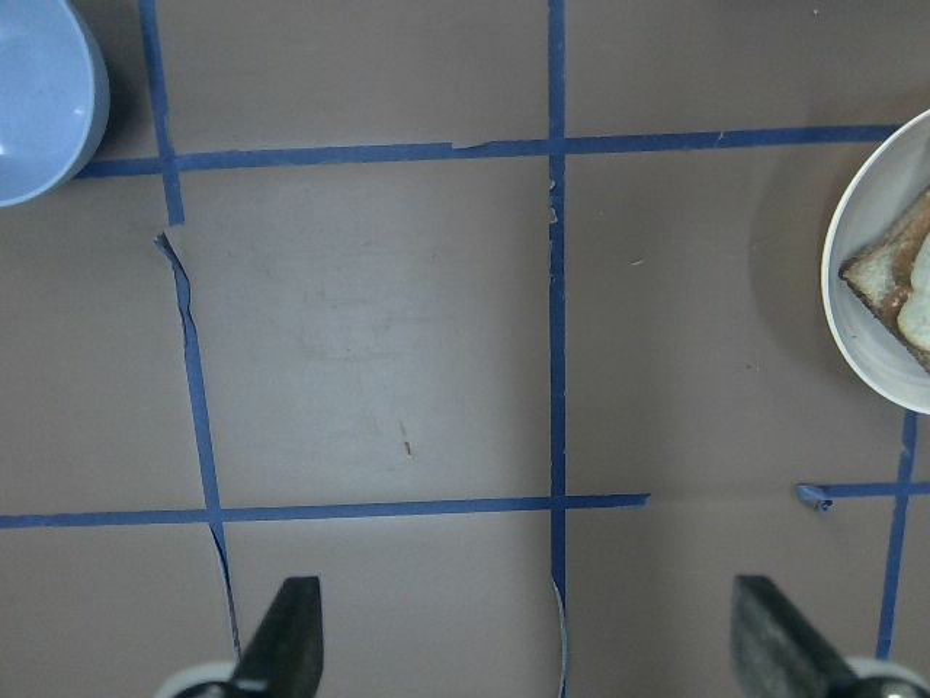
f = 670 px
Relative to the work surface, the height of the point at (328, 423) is 0.000 m.
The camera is 0.433 m above the work surface.
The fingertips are 0.290 m off the work surface.
